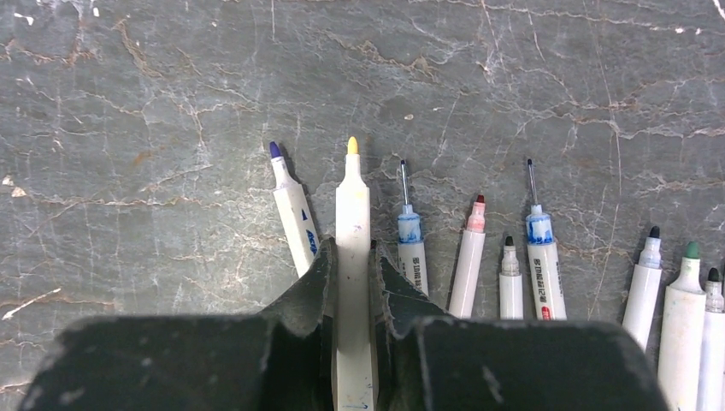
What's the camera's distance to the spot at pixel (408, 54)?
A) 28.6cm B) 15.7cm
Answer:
B
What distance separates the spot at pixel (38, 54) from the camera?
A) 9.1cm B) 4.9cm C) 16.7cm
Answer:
C
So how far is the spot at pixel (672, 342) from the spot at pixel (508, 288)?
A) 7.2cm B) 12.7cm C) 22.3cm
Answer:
A
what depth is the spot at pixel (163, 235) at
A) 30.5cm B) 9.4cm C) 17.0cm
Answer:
C
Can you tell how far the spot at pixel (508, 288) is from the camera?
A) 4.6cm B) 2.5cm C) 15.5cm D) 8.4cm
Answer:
C
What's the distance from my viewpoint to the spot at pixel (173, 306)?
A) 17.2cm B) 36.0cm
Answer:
A
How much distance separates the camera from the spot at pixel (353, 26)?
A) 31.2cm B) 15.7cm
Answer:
B
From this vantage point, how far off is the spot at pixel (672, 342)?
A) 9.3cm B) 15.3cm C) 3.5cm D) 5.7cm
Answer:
B
